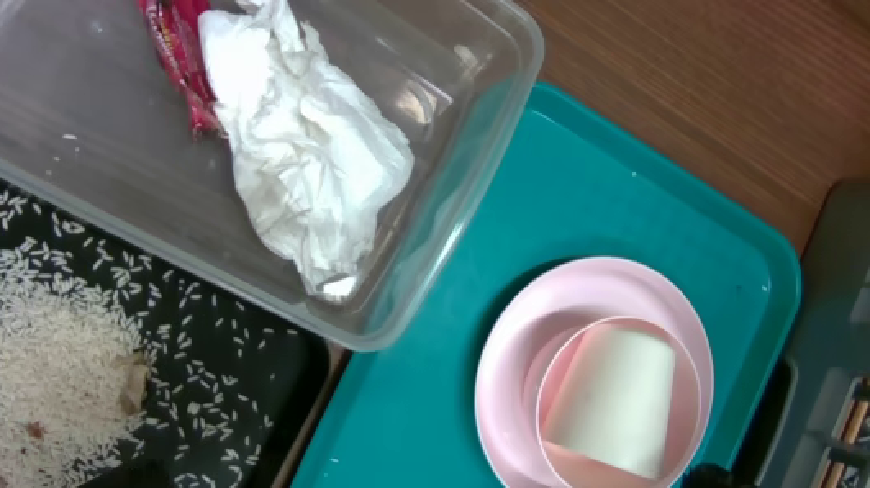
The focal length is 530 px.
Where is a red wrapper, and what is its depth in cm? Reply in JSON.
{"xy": [177, 38], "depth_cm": 27.3}
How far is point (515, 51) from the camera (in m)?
0.267
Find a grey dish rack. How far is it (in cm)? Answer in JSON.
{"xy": [859, 457], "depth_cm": 34.7}
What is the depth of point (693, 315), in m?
0.390
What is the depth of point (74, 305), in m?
0.305
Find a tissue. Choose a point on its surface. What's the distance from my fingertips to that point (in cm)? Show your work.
Where the fingertips would meet: at (424, 484), depth: about 9.5 cm
Tissue: at (320, 153), depth: about 30.0 cm
Forward = object depth - fingertip depth = 30.0 - 9.5 = 20.5 cm
Right of the fingertips: about -6.1 cm
Down from the fingertips: about -11.5 cm
Distance = sqrt(forward^2 + right^2 + down^2) = sqrt(20.5^2 + (-6.1)^2 + (-11.5)^2) = 24.3 cm
